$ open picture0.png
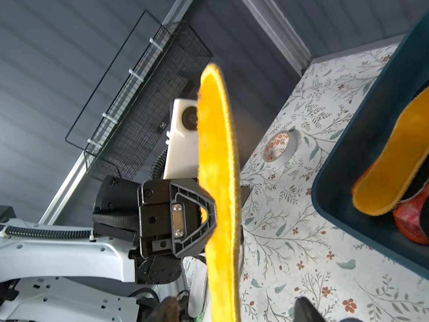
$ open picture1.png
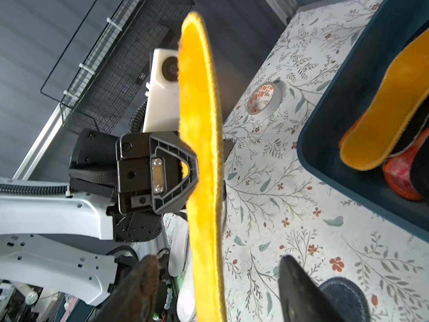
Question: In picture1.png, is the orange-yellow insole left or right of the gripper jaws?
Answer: right

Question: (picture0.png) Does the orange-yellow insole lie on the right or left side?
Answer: right

